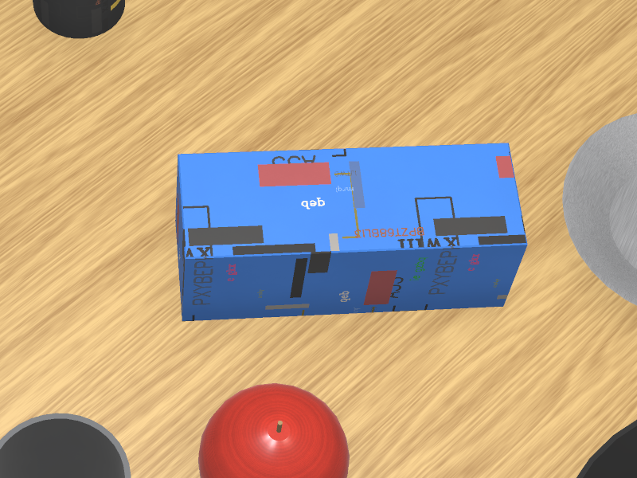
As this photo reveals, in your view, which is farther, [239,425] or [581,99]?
[581,99]

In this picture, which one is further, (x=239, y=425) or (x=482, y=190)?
(x=482, y=190)

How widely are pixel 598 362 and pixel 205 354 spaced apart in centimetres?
23.8

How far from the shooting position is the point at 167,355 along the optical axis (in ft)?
3.319

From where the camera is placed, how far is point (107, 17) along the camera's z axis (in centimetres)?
110.8

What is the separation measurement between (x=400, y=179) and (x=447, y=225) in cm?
4.0

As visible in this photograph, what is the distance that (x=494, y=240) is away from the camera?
98.2 centimetres

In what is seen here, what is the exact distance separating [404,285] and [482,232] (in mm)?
60

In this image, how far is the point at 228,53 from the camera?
112.8cm

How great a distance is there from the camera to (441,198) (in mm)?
993

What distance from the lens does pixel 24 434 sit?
2.852 feet

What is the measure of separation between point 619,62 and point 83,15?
361 millimetres

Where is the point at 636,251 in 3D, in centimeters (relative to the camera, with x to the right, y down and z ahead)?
(20.1, 0.8, 107.4)

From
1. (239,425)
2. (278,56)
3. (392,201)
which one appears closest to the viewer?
(239,425)

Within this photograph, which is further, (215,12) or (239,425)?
(215,12)

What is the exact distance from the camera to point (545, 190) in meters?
1.095

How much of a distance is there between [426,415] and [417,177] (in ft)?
0.462

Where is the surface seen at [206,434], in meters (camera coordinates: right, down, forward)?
(-0.061, 0.107, 0.929)

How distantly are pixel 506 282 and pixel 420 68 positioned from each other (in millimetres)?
186

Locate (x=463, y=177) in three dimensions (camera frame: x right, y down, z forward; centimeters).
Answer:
(8.5, -3.6, 100.2)

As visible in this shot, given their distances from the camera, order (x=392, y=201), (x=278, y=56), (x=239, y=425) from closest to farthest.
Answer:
(x=239, y=425) < (x=392, y=201) < (x=278, y=56)

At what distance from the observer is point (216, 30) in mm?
1136

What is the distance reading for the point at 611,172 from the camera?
1096 millimetres
